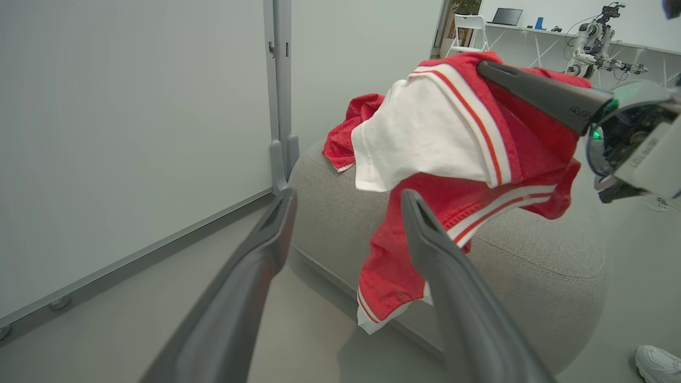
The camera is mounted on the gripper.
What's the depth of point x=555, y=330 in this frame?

Estimated at 31.6 centimeters.

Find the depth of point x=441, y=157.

18.0 centimeters, roughly.

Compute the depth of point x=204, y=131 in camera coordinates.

Approximately 59.2 centimeters.

